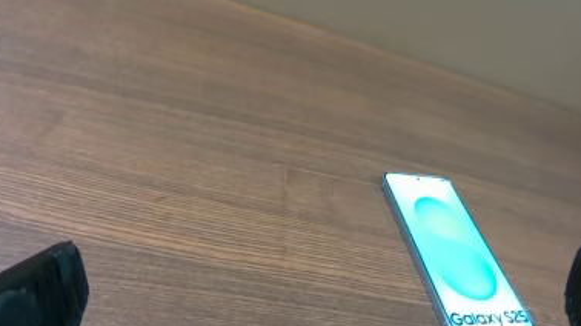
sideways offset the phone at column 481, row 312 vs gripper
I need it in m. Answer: Roughly 0.098m to the right for the phone at column 481, row 312.
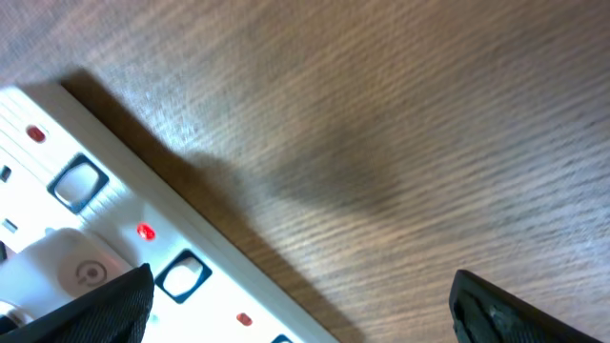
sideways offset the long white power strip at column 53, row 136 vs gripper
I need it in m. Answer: Roughly 0.089m to the left for the long white power strip at column 53, row 136.
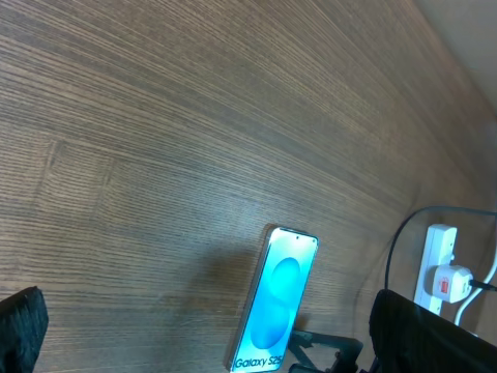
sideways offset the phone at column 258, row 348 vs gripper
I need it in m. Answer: Roughly 0.043m to the right for the phone at column 258, row 348.
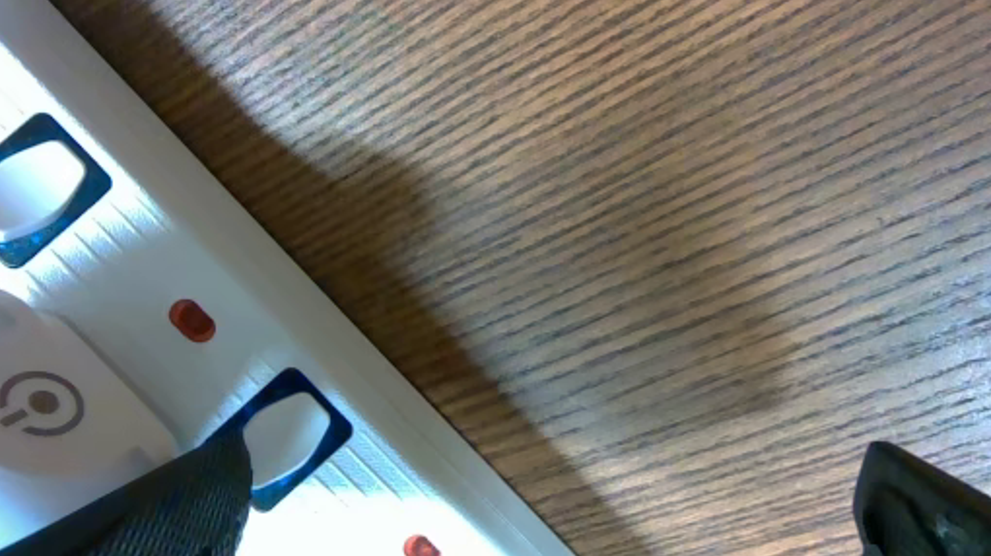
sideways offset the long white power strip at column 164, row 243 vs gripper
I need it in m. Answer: Roughly 0.063m to the left for the long white power strip at column 164, row 243.
